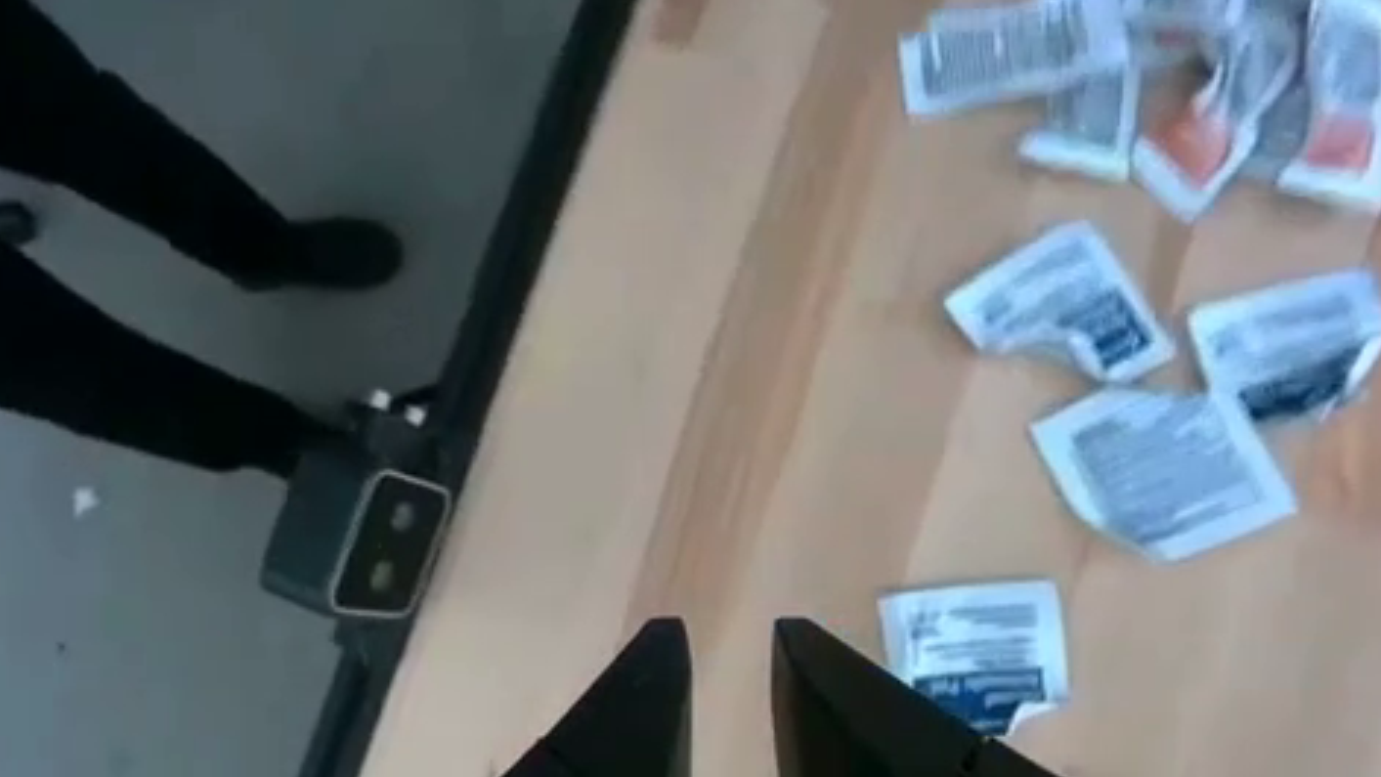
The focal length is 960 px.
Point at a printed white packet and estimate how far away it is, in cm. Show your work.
Position in the image: (1291, 341)
Endpoints: (1282, 284), (1315, 418)
Apparent size = sqrt((1315 - 1282)^2 + (418 - 284)^2) = 138 px
Actual size: about 3.8 cm
Distance from the camera = focal length * actual size / apparent size = 960 * 3.8 / 138 = 26.4 cm
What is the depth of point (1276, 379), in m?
0.259
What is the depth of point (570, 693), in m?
0.296
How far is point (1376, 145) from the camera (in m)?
0.257
